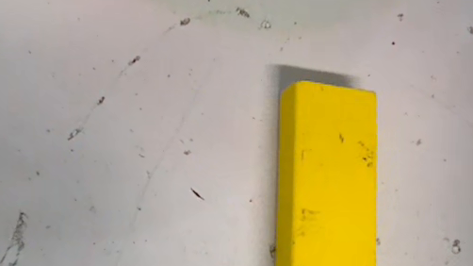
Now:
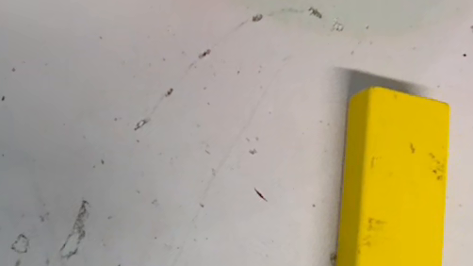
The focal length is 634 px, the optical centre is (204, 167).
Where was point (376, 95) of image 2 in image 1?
[302, 89]
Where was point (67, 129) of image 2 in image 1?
[0, 144]
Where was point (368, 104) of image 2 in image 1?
[296, 98]
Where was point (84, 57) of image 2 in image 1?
[14, 72]
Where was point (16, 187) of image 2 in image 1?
out of view
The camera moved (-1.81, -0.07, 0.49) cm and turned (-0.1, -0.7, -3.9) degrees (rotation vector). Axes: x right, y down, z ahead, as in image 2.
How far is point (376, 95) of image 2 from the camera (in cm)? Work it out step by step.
Match in image 1: (302, 89)
Lens distortion: small
With the camera's turn undone = (302, 89) rotated by (0.1, 0.7, 3.9) degrees = (315, 95)
Parallax in x = 315 − 376 = -61 px
Pixels from centre = 315 − 204 = 111 px
Depth = (focal length × move right − pixels from centre × move ahead) / parallax = (634 × (-1.81) − 111 × 0.49) / (-61) = (-1147.54 − 54.39) / (-61) = -1201.93 / (-61) = 19.7 cm
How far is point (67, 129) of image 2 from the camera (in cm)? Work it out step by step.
Match in image 1: (0, 144)
Lens distortion: small
With the camera's turn undone = (0, 144) rotated by (0.1, 0.7, 3.9) degrees = (11, 129)
Parallax in x = 11 − 67 = -56 px
Pixels from centre = 11 − 204 = -193 px
Depth = (focal length × move right − pixels from centre × move ahead) / parallax = (634 × (-1.81) − (-193) × 0.49) / (-56) = (-1147.54 − (-94.57)) / (-56) = -1052.97 / (-56) = 18.8 cm
